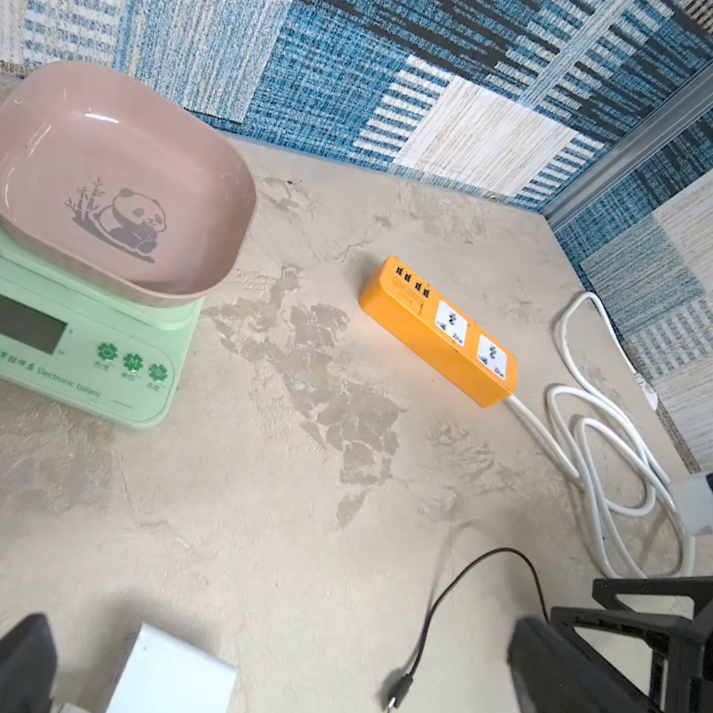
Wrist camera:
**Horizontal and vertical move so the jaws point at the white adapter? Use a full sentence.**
In the wrist camera view, aligning the jaws with the white adapter takes a move of 5.4 centimetres to the left and 12.3 centimetres down.

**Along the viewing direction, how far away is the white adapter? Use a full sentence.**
The white adapter appears at a camera distance of 20.1 centimetres.

